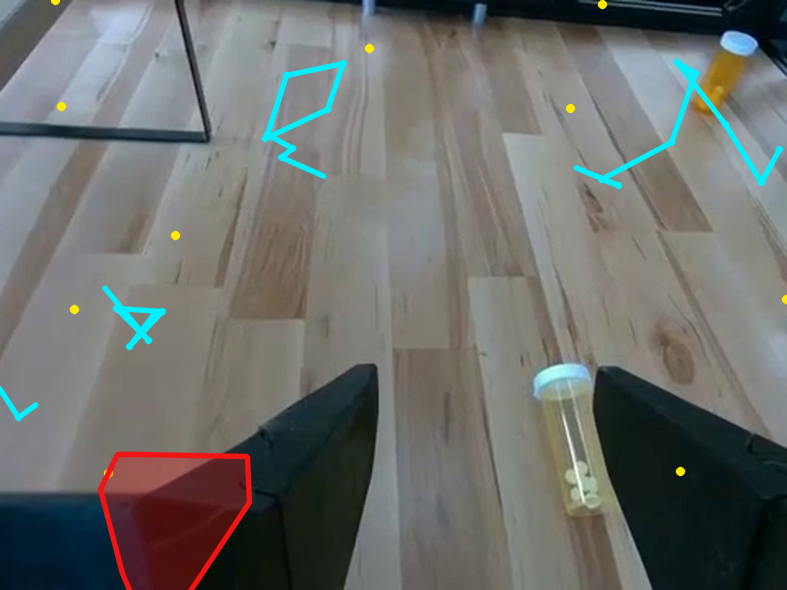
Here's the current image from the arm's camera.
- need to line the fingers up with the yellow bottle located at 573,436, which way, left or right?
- right
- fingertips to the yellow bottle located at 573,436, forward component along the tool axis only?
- 4.5 inches
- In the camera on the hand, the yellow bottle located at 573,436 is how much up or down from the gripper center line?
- 3.5 inches down
